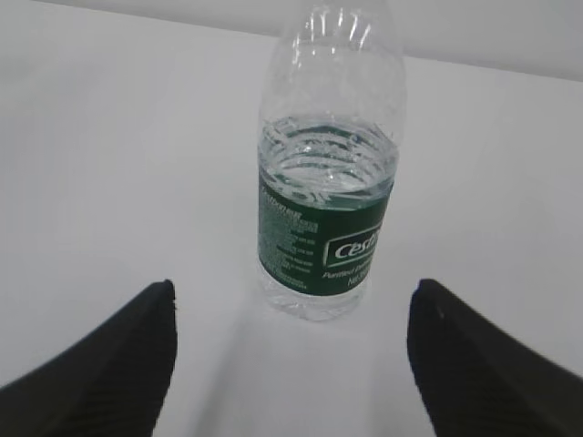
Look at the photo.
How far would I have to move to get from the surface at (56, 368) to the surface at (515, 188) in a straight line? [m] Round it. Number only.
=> 0.32
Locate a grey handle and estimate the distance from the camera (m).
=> not in frame
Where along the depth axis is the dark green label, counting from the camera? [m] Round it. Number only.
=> 0.19
